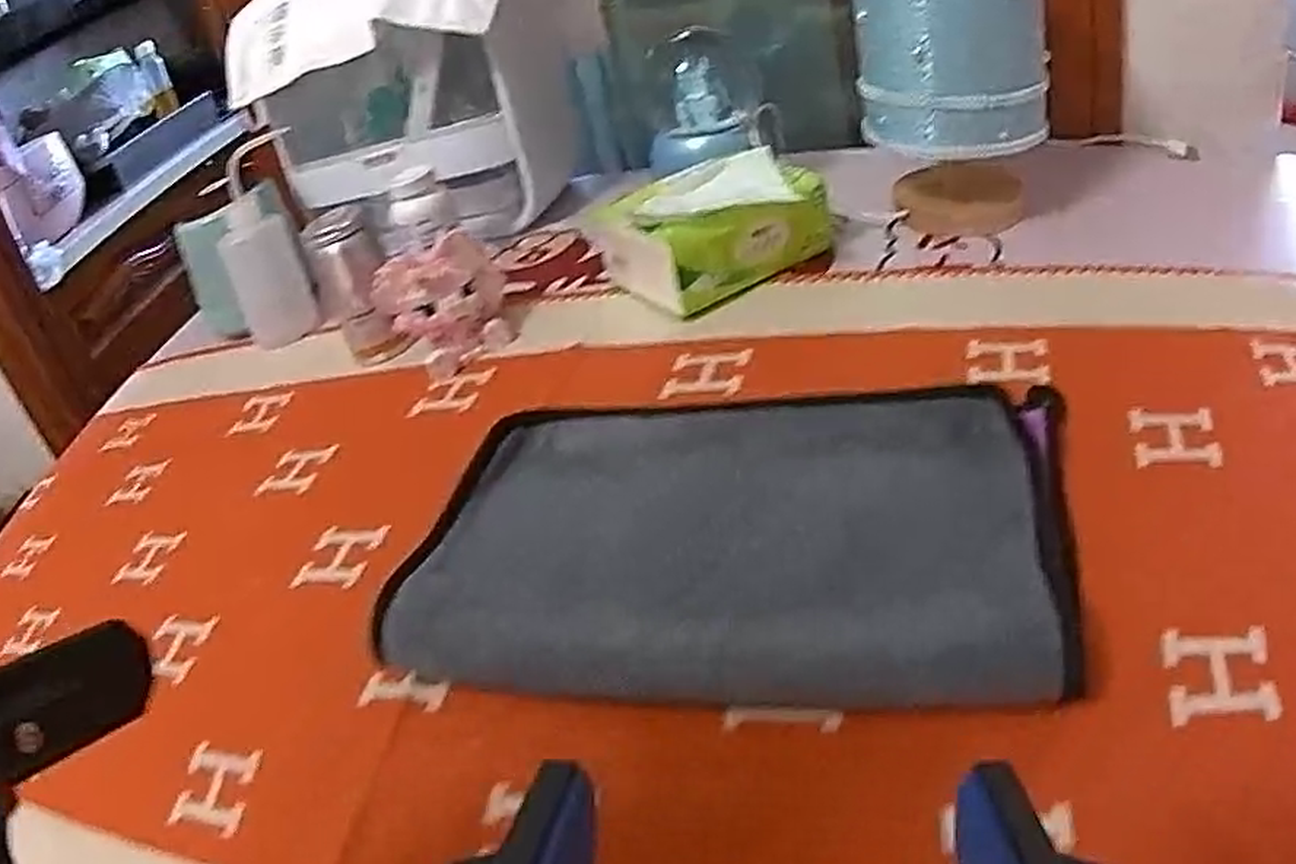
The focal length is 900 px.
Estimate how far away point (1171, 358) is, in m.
0.472
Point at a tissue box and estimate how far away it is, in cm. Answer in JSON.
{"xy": [685, 266], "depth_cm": 54.0}
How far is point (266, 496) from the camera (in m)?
0.507
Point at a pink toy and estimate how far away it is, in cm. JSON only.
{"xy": [442, 292], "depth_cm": 54.2}
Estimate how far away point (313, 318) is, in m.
0.673
